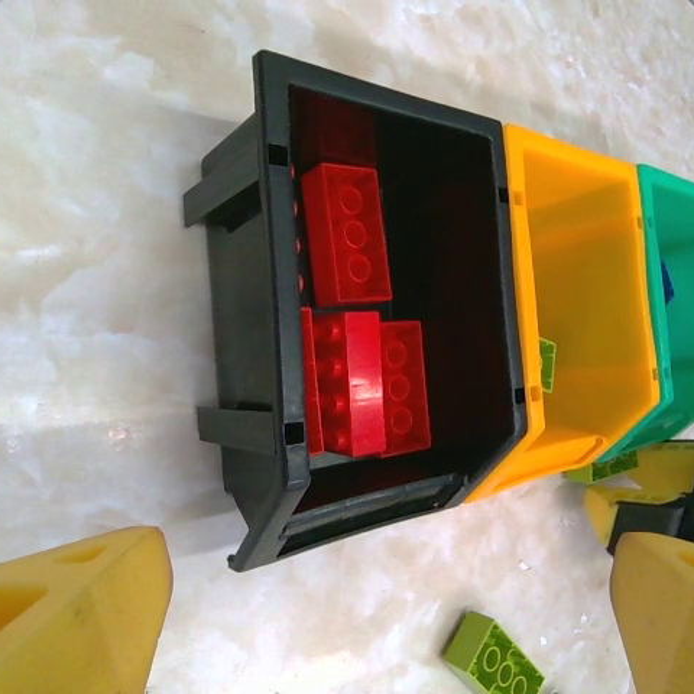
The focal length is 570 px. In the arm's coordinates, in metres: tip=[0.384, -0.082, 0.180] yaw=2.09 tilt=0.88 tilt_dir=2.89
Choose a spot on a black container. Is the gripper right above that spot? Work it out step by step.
Black container: at (435, 155)
Going straight down, the gripper lands at: (116, 481)
Gap right in the picture ≈ 0.104 m
Gap up in the picture ≈ 0.140 m
Picture right, in the arm's axes = (cos(yaw), sin(yaw)) = (cos(2.09), sin(2.09)) = (-0.496, 0.868)
Picture up, in the arm's axes = (-sin(yaw), cos(yaw)) = (-0.868, -0.496)
Move = gap right × picture right + gap up × picture up = 0.104 × (-0.496, 0.868) + 0.140 × (-0.868, -0.496) = (-0.173, 0.021) m
Goal = tip + move = (0.384, -0.082) + (-0.173, 0.021) = (0.211, -0.061) m
Distance to move = √((-0.173)² + 0.021²) = 0.174 m
Lined up (within 0.02 m)? 0.174 ≥ 0.02, so no
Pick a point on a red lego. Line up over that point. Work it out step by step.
Red lego: at (340, 194)
Going straight down, the gripper lands at: (116, 481)
Gap right in the picture ≈ 0.069 m
Gap up in the picture ≈ 0.119 m
Picture right, in the arm's axes = (cos(yaw), sin(yaw)) = (cos(2.09), sin(2.09)) = (-0.496, 0.868)
Picture up, in the arm's axes = (-sin(yaw), cos(yaw)) = (-0.868, -0.496)
Move = gap right × picture right + gap up × picture up = 0.069 × (-0.496, 0.868) + 0.119 × (-0.868, -0.496) = (-0.138, 0.001) m
Goal = tip + move = (0.384, -0.082) + (-0.138, 0.001) = (0.246, -0.081) m
Distance to move = √((-0.138)² + 0.001²) = 0.138 m
Lined up already (within 0.02 m)? 0.138 ≥ 0.02, so no
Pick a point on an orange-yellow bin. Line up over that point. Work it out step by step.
Orange-yellow bin: at (577, 220)
Going straight down, the gripper lands at: (116, 481)
Gap right in the picture ≈ 0.236 m
Gap up in the picture ≈ 0.145 m
Picture right, in the arm's axes = (cos(yaw), sin(yaw)) = (cos(2.09), sin(2.09)) = (-0.496, 0.868)
Picture up, in the arm's axes = (-sin(yaw), cos(yaw)) = (-0.868, -0.496)
Move = gap right × picture right + gap up × picture up = 0.236 × (-0.496, 0.868) + 0.145 × (-0.868, -0.496) = (-0.243, 0.133) m
Goal = tip + move = (0.384, -0.082) + (-0.243, 0.133) = (0.141, 0.051) m
Distance to move = √((-0.243)² + 0.133²) = 0.277 m
Lined up already (within 0.02 m)? 0.277 ≥ 0.02, so no
